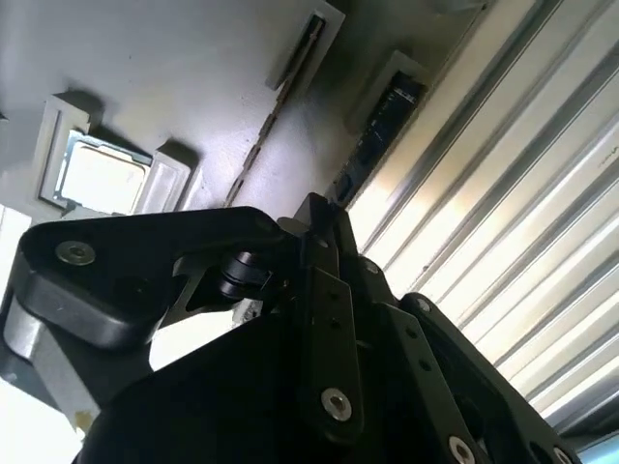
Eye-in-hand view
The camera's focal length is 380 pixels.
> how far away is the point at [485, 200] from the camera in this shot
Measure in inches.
approx. 7.5 in
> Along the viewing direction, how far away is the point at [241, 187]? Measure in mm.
approx. 182 mm
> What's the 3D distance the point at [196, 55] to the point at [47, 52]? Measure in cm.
approx. 6.3 cm
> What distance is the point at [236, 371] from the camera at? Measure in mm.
approx. 70 mm
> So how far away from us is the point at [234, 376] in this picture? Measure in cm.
approx. 6.9 cm
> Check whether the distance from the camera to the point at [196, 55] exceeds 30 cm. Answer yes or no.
no
